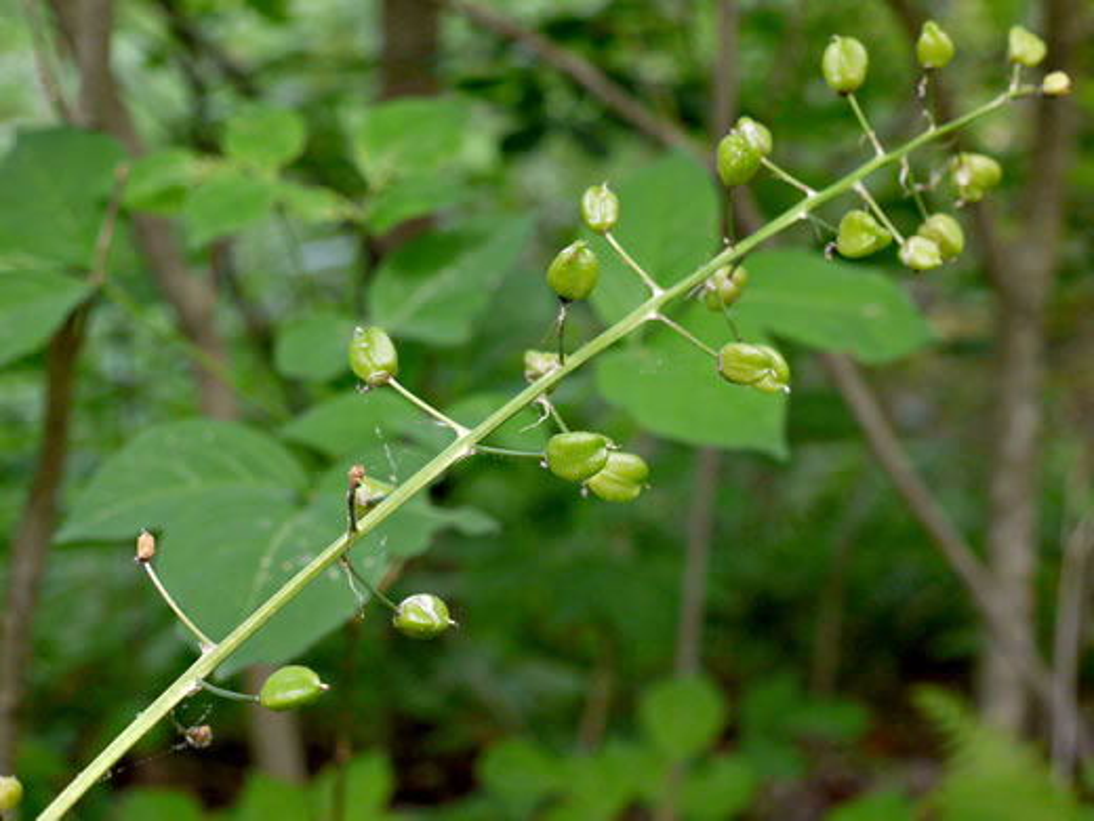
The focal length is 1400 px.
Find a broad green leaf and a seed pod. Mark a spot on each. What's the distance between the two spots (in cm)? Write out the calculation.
Broad green leaf: at (181, 478), depth ≈ 31.9 cm
Seed pod: at (291, 689), depth ≈ 20.2 cm
Gap in the image plane ≈ 5.2 cm
Depth gap = 31.9 - 20.2 = 11.7 cm
Distance = √(gap in the image plane² + depth gap²) = √(5.2² + 11.7²) = 12.8 cm
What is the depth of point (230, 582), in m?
0.271
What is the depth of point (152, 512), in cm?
31.0
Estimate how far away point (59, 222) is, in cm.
35.7
